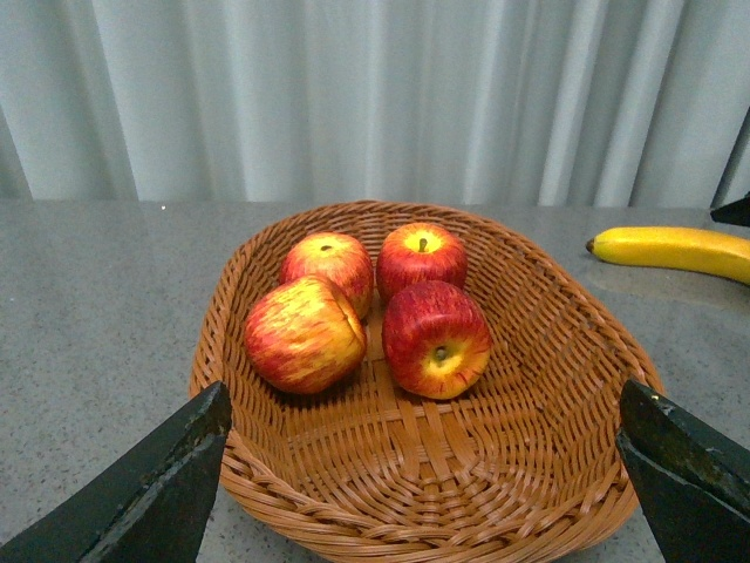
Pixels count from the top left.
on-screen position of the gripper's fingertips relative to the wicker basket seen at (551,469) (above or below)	above
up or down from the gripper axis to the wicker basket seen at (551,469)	down
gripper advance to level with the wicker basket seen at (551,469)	8.6 cm
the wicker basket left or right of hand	right
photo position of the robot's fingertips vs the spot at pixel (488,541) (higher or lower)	higher
